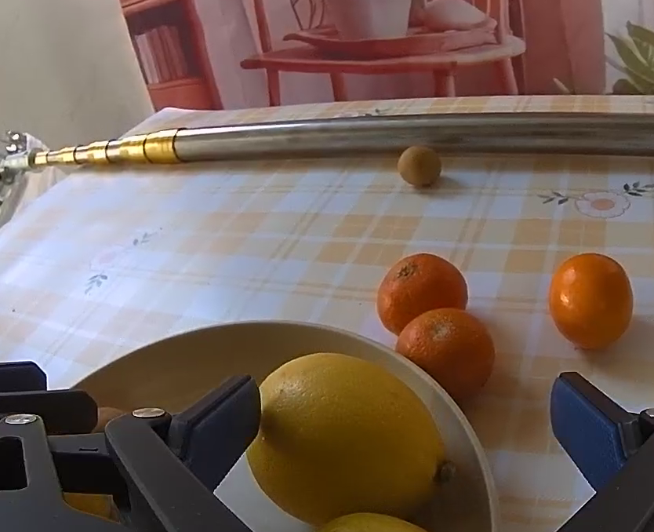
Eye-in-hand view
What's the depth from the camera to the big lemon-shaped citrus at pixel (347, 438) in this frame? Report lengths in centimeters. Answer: ~13.9 centimeters
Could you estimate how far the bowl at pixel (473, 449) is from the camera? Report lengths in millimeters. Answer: ~161 millimeters
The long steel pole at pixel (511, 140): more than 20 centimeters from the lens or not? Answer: Yes
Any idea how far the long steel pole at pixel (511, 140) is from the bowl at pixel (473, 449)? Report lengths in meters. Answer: ~0.259 meters
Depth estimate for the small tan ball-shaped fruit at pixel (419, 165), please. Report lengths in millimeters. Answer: ~361 millimeters
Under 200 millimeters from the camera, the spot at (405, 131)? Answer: No
